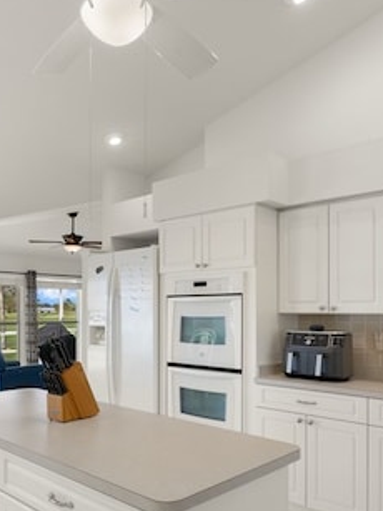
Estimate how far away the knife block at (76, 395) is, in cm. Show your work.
Edge pixels: (76, 361), (76, 421)
Real size ≈ 25.5 cm
Size in pixels = 421 − 361 = 60 px
Focal length ≈ 450 px
Depth = focal length × real size / size in pixels = 450 × 25.5 / 60 = 191.2 cm
